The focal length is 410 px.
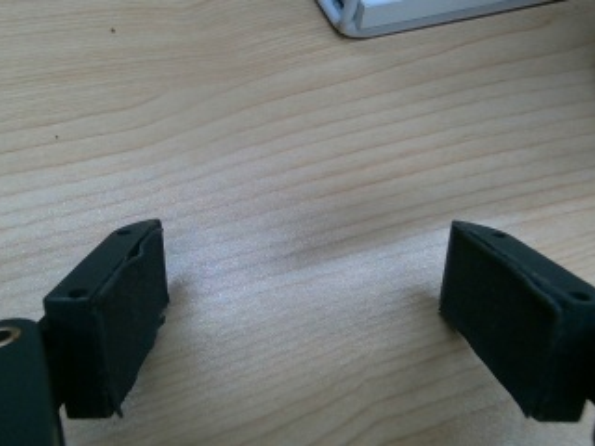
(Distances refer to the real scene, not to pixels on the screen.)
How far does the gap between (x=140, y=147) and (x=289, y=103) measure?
0.052m

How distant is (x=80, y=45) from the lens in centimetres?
14.7

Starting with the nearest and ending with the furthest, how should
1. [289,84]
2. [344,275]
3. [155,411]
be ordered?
[155,411], [344,275], [289,84]

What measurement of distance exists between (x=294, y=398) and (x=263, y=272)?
0.032 metres

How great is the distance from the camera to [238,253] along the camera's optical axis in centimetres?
11.1

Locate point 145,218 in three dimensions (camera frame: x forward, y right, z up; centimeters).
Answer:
(11.4, -4.4, 0.1)

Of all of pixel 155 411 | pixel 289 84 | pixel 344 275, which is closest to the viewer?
pixel 155 411

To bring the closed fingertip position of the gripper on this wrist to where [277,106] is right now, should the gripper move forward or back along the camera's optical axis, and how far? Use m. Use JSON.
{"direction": "forward", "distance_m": 0.024}

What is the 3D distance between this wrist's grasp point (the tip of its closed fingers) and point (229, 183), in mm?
30

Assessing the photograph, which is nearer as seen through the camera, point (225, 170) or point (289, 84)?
point (225, 170)

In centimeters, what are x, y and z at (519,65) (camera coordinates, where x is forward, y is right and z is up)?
(15.6, 8.2, 5.8)

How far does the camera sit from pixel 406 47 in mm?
158

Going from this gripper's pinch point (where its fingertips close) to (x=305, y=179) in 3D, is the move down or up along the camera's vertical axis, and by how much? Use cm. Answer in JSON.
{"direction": "up", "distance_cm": 2.1}

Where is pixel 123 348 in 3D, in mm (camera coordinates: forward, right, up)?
(67, -30, -22)

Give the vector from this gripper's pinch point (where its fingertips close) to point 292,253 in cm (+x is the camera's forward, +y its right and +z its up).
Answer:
(-0.2, -0.2, -0.1)

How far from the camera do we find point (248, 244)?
0.112 m

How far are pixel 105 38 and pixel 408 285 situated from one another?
0.142 m

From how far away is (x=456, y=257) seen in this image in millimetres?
90

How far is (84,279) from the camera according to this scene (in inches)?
2.49

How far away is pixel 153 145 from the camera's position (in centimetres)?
12.6

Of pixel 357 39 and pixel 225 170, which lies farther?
pixel 357 39

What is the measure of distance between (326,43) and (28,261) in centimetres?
12.7

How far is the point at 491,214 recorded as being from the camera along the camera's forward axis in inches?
4.85

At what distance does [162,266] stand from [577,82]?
159 mm

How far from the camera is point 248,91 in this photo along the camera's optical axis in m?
0.141

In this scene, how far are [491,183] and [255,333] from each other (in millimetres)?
85
